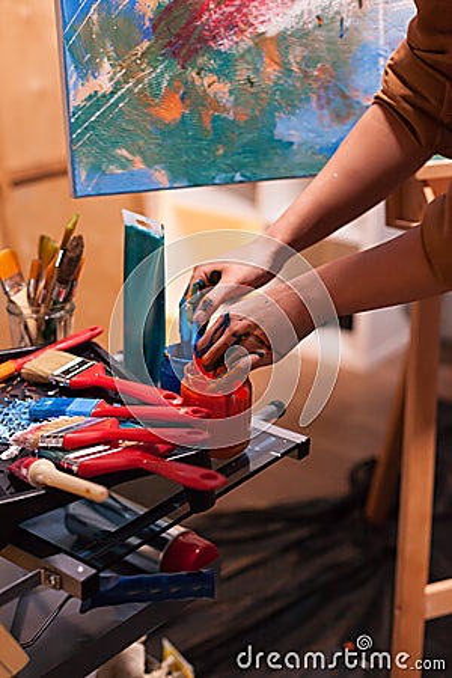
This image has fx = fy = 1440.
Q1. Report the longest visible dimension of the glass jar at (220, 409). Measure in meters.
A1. 0.10 m

